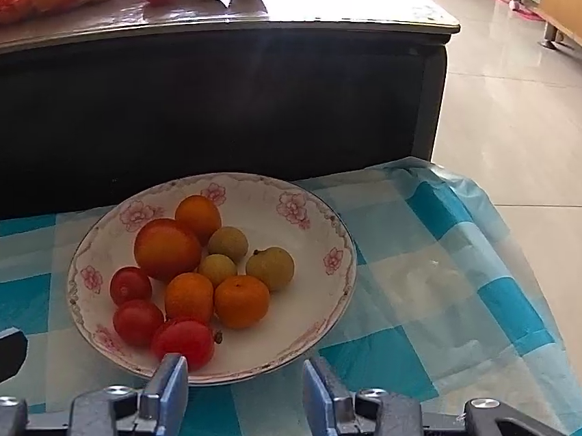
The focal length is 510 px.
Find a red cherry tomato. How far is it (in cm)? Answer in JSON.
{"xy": [129, 285], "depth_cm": 29.0}
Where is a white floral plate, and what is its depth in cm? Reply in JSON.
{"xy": [278, 214], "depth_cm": 34.6}
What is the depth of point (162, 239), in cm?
30.0
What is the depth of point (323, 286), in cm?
29.7
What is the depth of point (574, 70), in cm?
127.6
